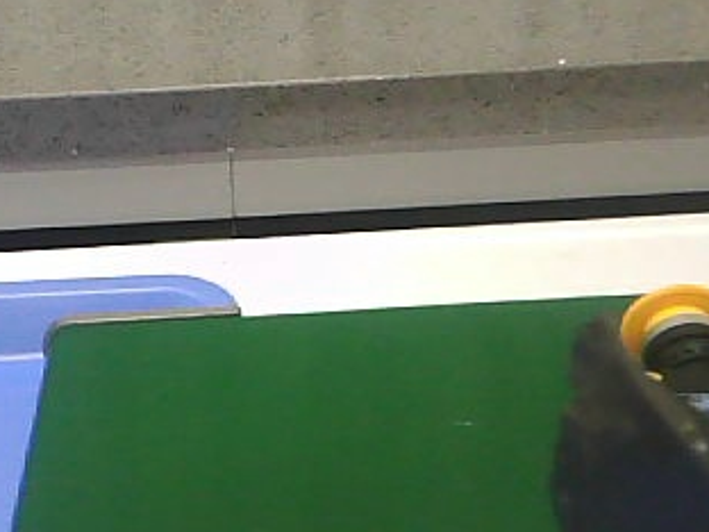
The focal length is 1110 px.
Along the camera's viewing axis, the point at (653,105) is 61 cm out.
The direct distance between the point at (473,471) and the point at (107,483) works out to 12 cm.
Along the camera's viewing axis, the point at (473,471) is 38 cm out.
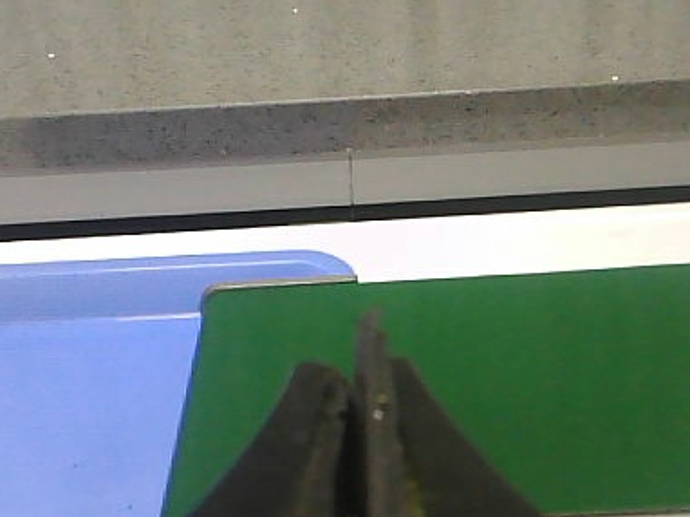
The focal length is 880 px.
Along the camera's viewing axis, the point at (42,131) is 58 cm out.
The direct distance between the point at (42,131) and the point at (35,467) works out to 24 cm.
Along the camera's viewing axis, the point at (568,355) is 39 cm out.
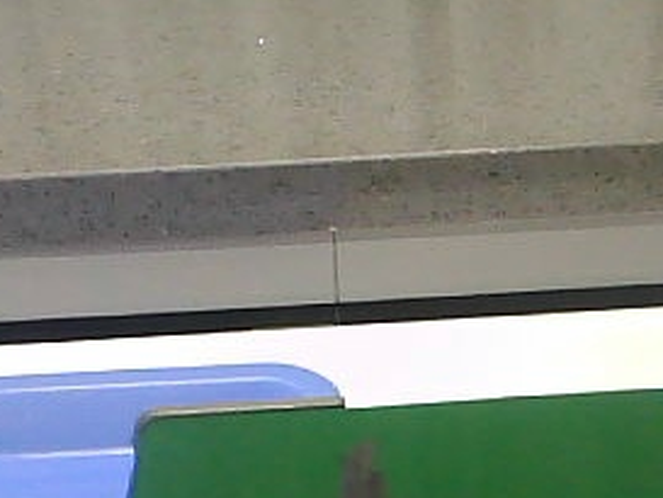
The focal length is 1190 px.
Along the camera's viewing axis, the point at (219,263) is 62 cm out.
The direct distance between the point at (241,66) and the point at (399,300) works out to 18 cm.
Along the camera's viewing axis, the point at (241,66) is 72 cm out.
